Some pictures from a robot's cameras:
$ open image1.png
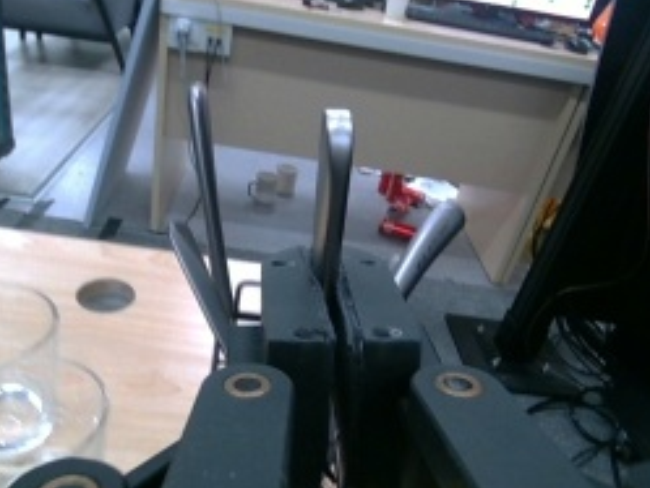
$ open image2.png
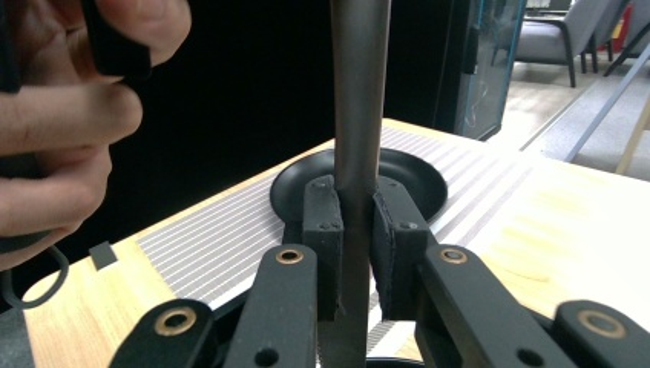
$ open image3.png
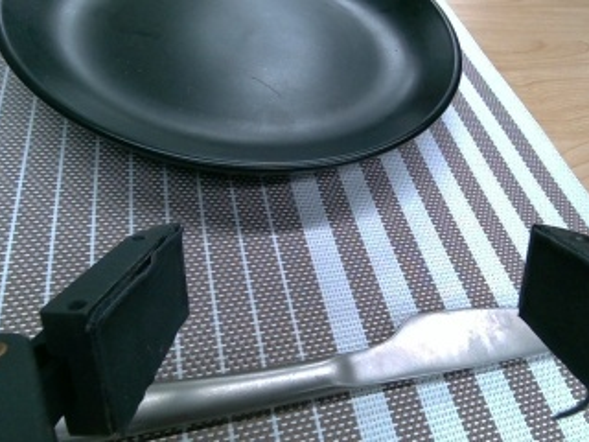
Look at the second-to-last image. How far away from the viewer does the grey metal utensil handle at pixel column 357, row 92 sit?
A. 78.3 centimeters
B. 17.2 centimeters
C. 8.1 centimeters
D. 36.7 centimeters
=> C.
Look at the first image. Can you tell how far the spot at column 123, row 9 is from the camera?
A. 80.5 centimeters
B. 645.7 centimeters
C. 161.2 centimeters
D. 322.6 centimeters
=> D.
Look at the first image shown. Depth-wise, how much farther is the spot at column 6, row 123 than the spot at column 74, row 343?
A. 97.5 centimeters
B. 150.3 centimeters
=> B.
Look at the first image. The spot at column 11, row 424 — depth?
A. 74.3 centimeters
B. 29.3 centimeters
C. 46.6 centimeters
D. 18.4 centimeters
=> B.
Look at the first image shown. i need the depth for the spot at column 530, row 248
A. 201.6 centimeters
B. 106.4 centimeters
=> A.
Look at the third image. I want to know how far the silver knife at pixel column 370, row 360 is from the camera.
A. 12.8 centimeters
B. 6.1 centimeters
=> A.
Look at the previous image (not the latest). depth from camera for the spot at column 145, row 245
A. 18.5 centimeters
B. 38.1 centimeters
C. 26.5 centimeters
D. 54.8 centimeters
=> B.
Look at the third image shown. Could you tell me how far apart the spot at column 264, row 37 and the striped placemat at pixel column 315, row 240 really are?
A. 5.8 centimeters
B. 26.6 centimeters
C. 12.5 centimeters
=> C.
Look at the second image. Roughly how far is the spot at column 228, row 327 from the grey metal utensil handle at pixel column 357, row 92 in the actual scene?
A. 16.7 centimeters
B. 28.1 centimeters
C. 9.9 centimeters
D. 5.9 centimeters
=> D.
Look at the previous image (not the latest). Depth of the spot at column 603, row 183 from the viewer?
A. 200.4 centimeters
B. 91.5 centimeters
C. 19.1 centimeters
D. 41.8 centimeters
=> D.
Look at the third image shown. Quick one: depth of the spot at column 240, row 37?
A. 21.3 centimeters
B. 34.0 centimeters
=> A.
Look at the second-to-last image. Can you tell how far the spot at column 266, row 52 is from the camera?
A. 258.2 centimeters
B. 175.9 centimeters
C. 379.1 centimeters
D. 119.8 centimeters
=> D.
